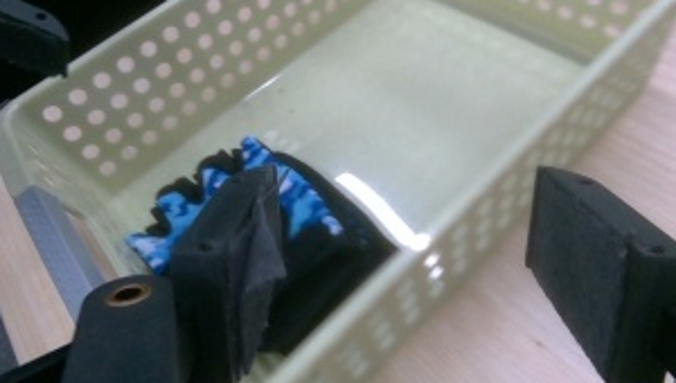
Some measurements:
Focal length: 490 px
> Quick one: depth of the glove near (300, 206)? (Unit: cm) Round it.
roughly 24 centimeters
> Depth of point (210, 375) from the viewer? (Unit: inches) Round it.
roughly 3 inches
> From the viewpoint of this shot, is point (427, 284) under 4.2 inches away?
nope
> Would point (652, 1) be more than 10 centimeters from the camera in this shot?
yep
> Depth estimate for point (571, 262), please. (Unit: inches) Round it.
roughly 3 inches
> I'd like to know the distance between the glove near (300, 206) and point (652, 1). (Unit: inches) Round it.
roughly 8 inches
